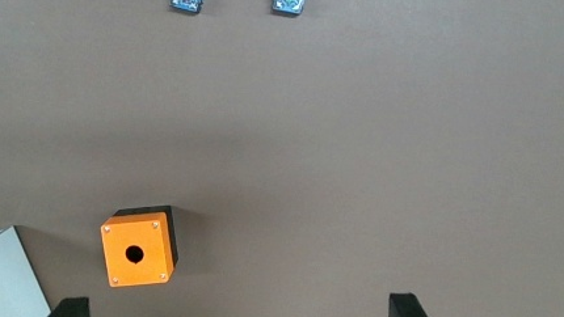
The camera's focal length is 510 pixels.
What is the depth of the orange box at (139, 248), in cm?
61.2
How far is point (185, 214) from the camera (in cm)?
65.5
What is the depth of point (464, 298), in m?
0.664
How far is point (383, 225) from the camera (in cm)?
65.3
